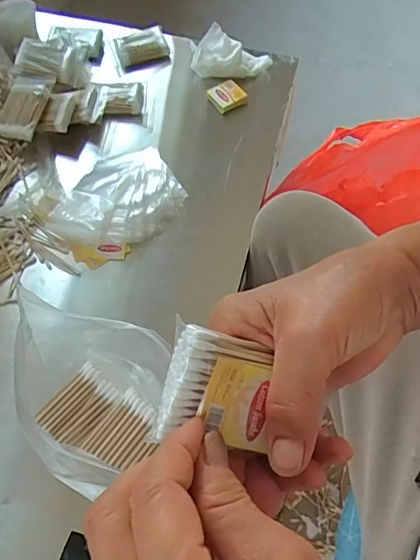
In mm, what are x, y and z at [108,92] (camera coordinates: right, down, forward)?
(-138, -255, 673)

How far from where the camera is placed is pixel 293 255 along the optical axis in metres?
0.531

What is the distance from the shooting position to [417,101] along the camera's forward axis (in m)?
1.345

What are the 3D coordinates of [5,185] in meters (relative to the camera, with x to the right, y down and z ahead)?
(-0.261, -0.120, 0.625)

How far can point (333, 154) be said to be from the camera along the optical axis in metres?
0.851

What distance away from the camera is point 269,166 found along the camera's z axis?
66.3cm

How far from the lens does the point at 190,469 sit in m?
0.184

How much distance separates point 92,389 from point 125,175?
1.023ft

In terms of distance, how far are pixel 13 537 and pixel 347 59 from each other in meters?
1.406

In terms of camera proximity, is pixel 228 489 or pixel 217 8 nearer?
pixel 228 489

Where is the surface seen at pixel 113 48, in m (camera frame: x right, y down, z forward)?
(-0.142, -0.341, 0.729)

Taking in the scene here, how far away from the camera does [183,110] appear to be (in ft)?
2.212

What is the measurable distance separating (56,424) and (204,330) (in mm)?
206

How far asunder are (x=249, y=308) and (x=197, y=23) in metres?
1.631

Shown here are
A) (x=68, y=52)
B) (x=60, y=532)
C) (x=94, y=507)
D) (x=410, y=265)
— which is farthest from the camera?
(x=68, y=52)

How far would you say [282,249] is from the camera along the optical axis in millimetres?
538

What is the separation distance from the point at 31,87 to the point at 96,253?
24.5 centimetres

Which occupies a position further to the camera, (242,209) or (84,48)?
(84,48)

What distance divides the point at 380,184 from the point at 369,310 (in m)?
0.770

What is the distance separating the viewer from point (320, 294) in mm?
221

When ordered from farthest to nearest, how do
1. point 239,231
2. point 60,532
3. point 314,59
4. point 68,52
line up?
point 314,59 → point 68,52 → point 239,231 → point 60,532

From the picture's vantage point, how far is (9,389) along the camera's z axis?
0.497m

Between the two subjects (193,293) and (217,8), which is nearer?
(193,293)
